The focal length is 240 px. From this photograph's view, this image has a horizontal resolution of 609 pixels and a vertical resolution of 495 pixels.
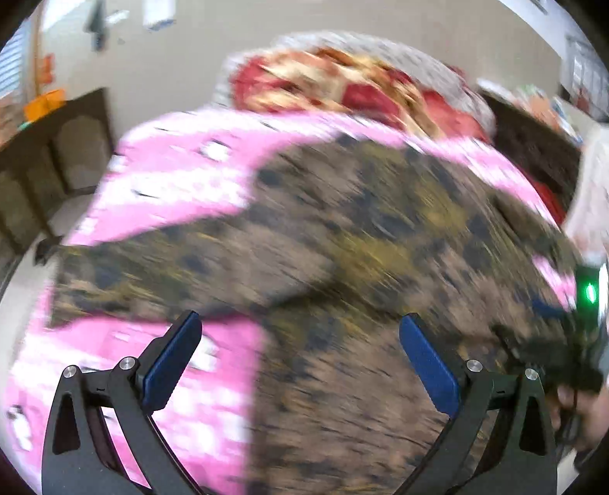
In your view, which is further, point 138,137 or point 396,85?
point 396,85

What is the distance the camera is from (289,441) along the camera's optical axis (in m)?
0.13

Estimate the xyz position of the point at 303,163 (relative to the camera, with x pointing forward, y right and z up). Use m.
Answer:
(0.323, -0.001, 0.119)

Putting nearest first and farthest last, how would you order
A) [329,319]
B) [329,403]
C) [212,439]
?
[212,439] → [329,403] → [329,319]

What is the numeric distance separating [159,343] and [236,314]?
128 mm

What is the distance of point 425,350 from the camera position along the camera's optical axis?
8.0 cm

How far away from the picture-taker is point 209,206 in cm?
29.1

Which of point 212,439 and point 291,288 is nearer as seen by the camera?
point 212,439

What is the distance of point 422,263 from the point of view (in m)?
0.25

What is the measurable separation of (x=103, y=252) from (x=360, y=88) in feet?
2.84

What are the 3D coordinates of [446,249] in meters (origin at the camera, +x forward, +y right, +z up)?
(0.271, 0.184, -0.002)

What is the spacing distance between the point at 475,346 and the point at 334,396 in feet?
0.51

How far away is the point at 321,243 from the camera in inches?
9.89

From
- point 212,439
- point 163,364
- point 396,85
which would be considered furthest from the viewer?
point 396,85

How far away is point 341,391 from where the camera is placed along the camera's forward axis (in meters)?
0.16

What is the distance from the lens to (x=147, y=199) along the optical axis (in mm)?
282

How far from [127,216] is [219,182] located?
143 millimetres

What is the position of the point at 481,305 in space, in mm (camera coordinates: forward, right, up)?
(218, 207, -67)

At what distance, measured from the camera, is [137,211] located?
10.60 inches

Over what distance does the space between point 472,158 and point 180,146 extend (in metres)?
0.68

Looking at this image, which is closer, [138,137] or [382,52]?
[138,137]

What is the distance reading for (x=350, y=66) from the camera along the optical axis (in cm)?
72.9

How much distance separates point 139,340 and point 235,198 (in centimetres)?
21.1
